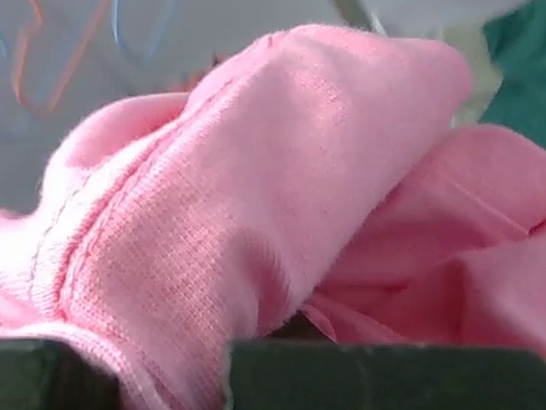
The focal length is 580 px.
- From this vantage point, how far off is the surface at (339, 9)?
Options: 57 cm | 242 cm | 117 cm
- 57 cm
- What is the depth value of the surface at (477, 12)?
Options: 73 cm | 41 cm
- 73 cm
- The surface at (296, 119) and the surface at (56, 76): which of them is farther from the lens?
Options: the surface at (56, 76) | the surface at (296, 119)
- the surface at (56, 76)
